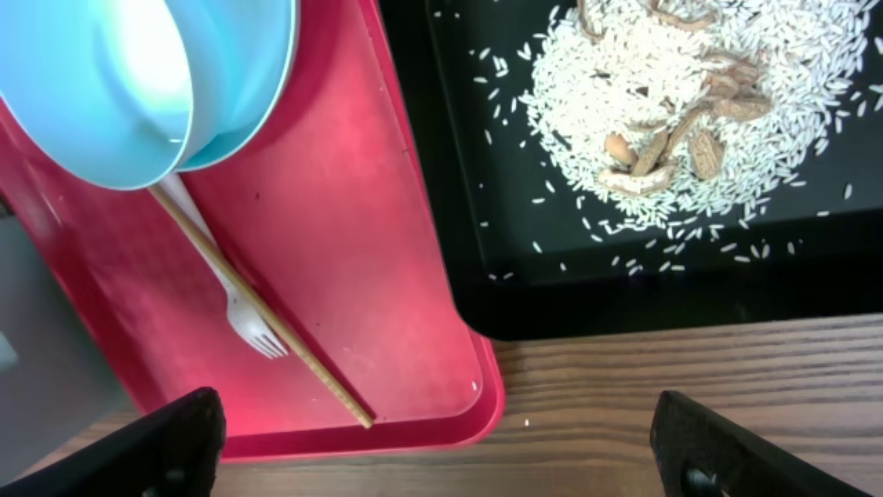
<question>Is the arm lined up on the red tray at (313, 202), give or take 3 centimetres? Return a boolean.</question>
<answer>false</answer>
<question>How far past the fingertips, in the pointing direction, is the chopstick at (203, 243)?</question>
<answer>It's 18.6 centimetres.</answer>
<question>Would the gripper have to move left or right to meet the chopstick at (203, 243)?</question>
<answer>Left, I think.</answer>
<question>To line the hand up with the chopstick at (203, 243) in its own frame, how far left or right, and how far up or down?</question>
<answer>You'd move 15.0 centimetres left and 4.5 centimetres down.</answer>
